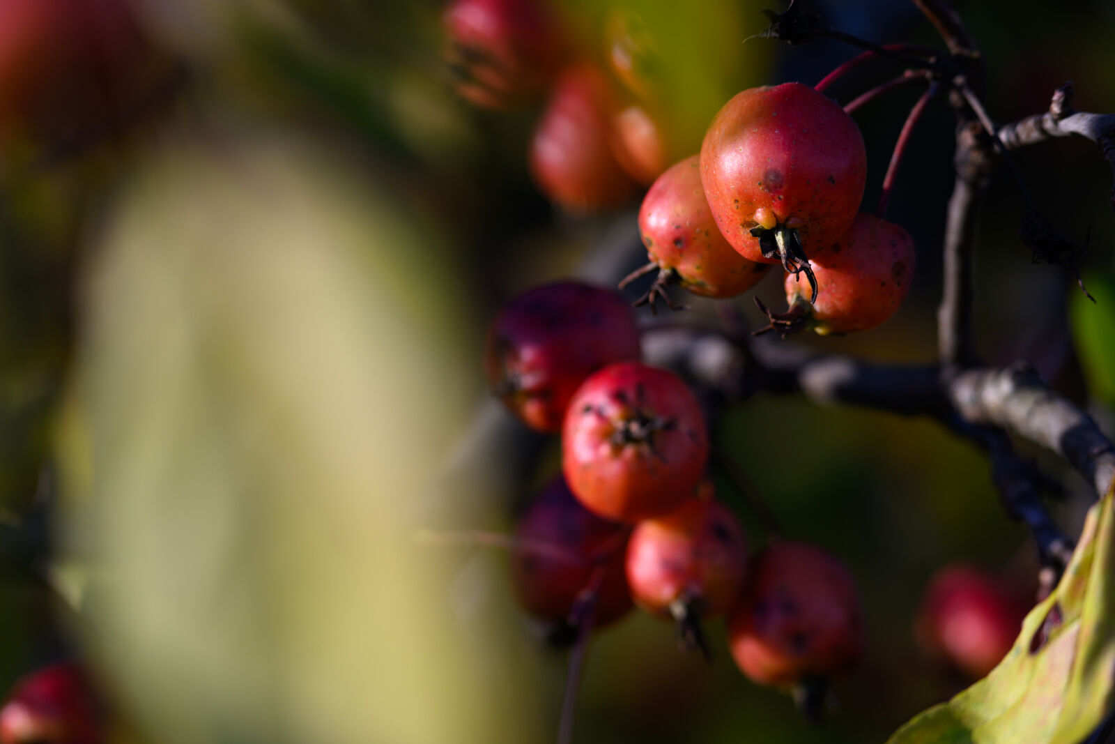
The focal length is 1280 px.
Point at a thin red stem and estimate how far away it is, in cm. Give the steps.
Pixel: (901, 150)
Edge pixels: (877, 213), (931, 85)
Size in the image = sqrt((931 - 877)^2 + (213 - 85)^2) = 139 px
Actual size ≈ 1.5 cm
Depth = focal length * actual size / size in the image = 1280 * 1.5 / 139 = 13.8 cm
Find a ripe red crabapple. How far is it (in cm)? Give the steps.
Pixel: (783, 172)
Edge pixels: (780, 85), (787, 270)
Size in the image = sqrt((787 - 780)^2 + (270 - 85)^2) = 185 px
Actual size ≈ 1.8 cm
Depth = focal length * actual size / size in the image = 1280 * 1.8 / 185 = 12.5 cm
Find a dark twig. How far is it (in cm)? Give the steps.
Pixel: (962, 250)
Edge pixels: (948, 366), (973, 127)
Size in the image = sqrt((973 - 948)^2 + (366 - 127)^2) = 240 px
Actual size ≈ 2.9 cm
Depth = focal length * actual size / size in the image = 1280 * 2.9 / 240 = 15.5 cm
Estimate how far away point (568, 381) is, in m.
0.17
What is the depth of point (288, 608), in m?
0.13
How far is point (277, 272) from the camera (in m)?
0.14
